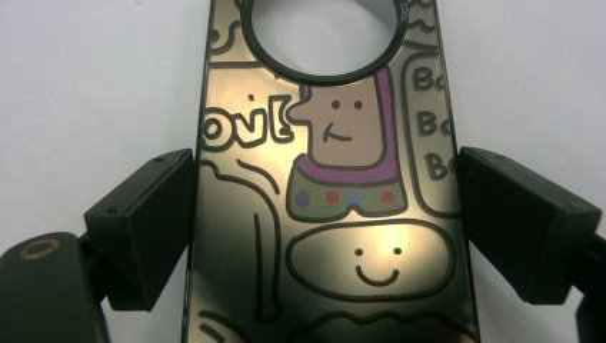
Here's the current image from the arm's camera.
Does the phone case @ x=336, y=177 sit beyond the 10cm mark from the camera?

no

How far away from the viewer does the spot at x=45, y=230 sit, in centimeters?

10cm

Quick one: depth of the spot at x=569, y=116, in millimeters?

100mm

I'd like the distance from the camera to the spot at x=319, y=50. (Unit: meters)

0.11m

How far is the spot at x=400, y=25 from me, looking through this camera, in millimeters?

97mm

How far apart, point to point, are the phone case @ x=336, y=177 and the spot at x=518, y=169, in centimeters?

4cm

